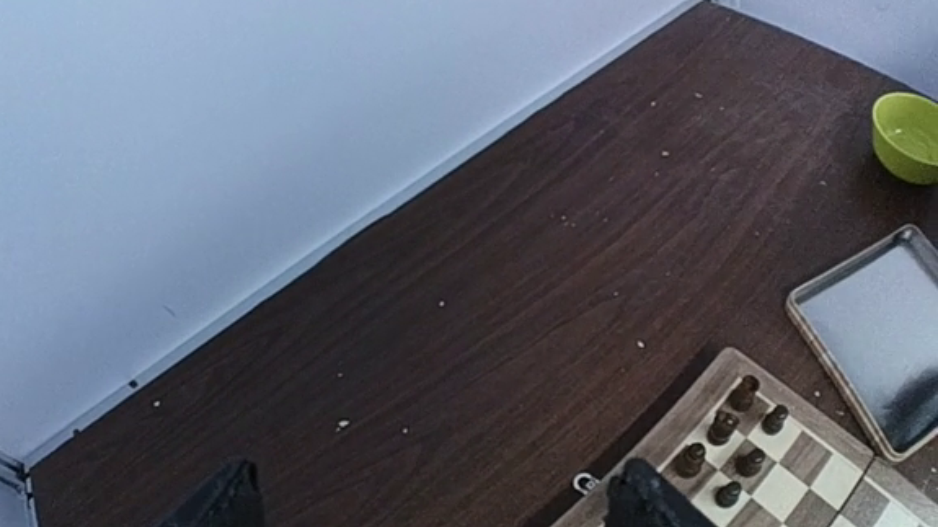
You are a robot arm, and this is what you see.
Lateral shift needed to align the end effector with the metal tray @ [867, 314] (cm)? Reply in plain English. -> Best guess: 36.1 cm to the right.
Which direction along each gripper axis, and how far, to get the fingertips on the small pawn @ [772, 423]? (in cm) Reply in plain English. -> It's 22.7 cm to the right, 17.0 cm down and 15.4 cm forward.
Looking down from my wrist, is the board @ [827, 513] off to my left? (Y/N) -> N
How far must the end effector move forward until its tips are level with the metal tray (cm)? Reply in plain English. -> Approximately 22.7 cm.
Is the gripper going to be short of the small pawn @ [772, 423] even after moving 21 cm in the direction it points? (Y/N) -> N
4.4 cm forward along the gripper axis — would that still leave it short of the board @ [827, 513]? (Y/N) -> Y
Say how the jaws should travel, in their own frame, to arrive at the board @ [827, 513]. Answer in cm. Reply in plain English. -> The fingertips will meet the board @ [827, 513] after a gripper-frame move of 25.5 cm to the right, 19.8 cm down and 9.0 cm forward.
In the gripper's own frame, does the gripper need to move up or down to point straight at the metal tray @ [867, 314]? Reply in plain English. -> Move down.
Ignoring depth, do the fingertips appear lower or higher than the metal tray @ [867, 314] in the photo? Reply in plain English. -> In the photo, the fingertips appear lower than the metal tray @ [867, 314].
